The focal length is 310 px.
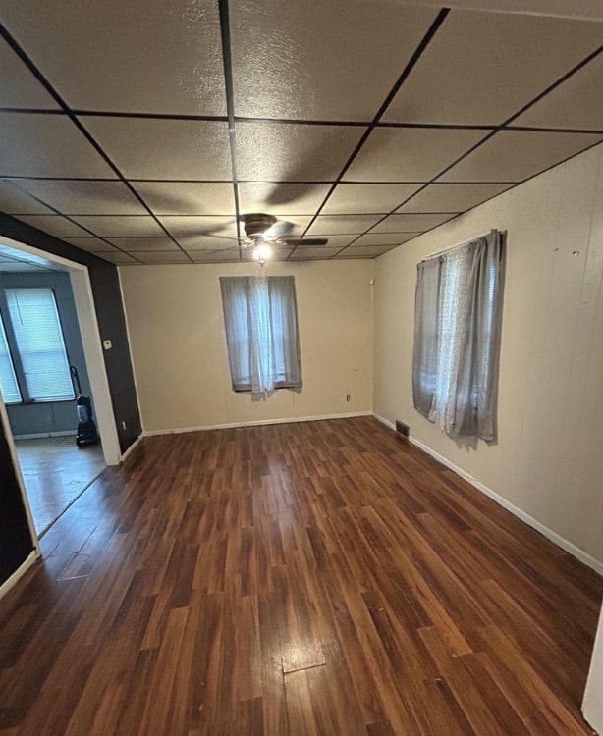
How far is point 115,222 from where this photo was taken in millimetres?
2484

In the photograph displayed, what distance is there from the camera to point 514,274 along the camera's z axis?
2270mm

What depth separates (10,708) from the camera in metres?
1.31

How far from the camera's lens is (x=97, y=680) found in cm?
139

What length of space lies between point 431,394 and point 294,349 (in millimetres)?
2130

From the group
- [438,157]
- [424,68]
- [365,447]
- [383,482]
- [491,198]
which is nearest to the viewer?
[424,68]

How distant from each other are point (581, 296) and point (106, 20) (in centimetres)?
248

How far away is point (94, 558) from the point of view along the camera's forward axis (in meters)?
2.17

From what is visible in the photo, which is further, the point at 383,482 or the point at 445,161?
the point at 383,482

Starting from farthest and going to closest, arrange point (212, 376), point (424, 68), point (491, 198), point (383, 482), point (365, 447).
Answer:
point (212, 376) → point (365, 447) → point (383, 482) → point (491, 198) → point (424, 68)

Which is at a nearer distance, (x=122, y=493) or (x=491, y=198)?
(x=491, y=198)

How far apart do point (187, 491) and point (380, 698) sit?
227 cm

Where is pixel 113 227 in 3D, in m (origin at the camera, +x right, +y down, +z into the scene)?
(-1.60, -1.20, 2.61)

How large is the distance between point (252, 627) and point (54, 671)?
0.92 meters

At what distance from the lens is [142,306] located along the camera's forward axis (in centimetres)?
435

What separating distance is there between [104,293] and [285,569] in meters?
3.64

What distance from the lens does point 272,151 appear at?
156cm

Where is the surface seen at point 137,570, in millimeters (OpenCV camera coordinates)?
(-1081, 1335, 2034)

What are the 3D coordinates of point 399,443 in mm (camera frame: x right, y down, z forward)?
(1236, 951, 3886)

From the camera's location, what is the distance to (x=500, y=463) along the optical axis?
251 cm

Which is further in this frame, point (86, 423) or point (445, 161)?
point (86, 423)

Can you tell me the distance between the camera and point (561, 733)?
1.15 metres

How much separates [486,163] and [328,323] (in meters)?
3.09
